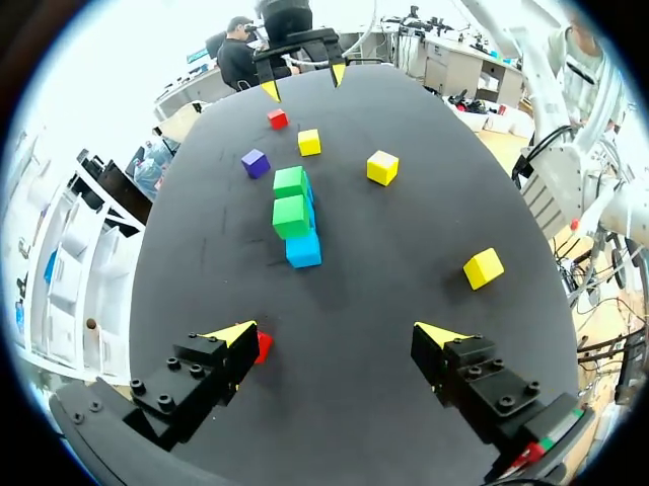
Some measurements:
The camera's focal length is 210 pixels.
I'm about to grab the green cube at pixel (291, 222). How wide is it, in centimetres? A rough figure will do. 3 centimetres
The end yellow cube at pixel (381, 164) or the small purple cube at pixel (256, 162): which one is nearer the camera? The end yellow cube
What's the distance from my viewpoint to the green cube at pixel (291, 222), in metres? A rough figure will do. 0.19 metres
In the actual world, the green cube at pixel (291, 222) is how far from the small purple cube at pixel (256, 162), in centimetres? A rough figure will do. 16 centimetres
